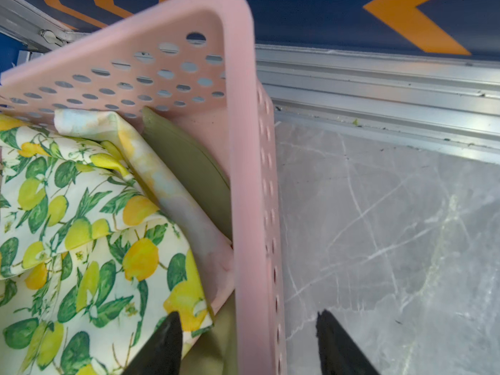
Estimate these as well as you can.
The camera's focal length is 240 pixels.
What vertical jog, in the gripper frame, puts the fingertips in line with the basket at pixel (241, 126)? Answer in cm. The up/down offset of the basket at pixel (241, 126) from the tool axis, in the gripper frame, is 7 centimeters up.
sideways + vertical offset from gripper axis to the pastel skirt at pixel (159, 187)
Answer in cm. The gripper should go 6 centimeters left and 2 centimeters up.
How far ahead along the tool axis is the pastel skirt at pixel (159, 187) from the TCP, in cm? Roughly 7 centimeters ahead of the tips.
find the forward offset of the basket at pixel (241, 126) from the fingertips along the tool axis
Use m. Approximately 0.02 meters.
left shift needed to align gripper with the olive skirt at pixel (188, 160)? Yes
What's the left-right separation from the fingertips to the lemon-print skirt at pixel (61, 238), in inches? Probably 5 inches left.
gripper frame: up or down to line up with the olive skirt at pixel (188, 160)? To aim directly at the olive skirt at pixel (188, 160), the end effector must shift, in its own frame, up.
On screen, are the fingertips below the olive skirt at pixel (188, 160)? Yes.
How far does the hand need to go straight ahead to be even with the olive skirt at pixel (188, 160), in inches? 4 inches along the approach axis.
